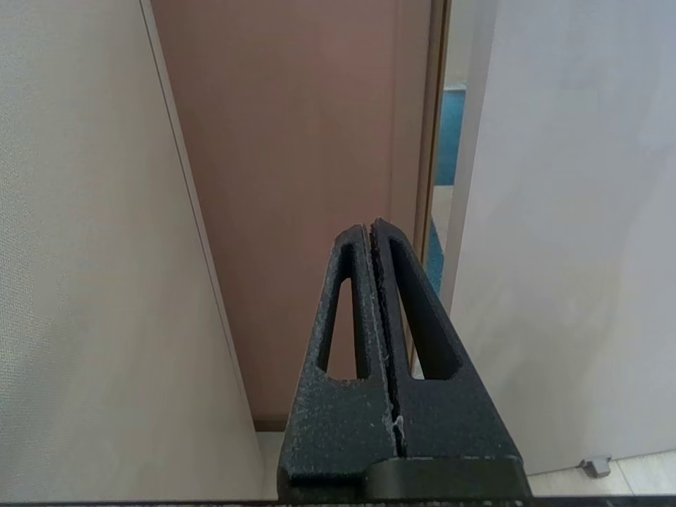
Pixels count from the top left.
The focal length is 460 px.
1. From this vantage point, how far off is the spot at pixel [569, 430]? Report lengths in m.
0.770 m
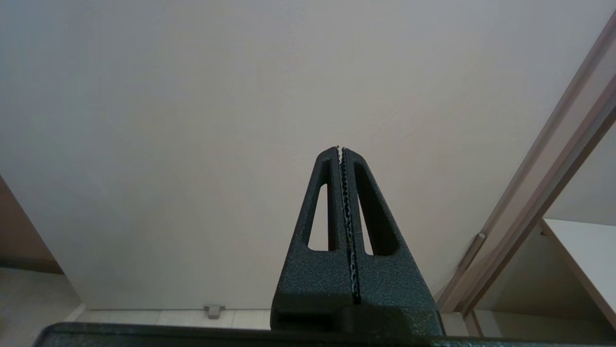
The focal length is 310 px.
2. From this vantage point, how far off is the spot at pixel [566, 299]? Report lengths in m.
0.743 m
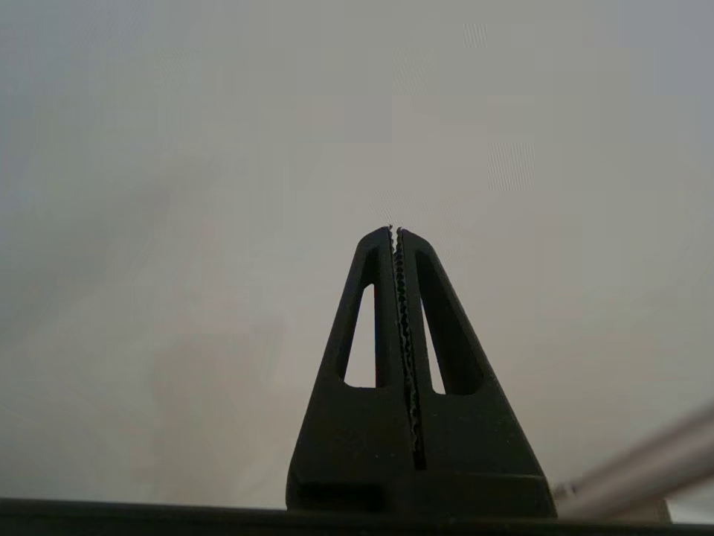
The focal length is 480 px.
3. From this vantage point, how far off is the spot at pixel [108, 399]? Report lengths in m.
0.442 m
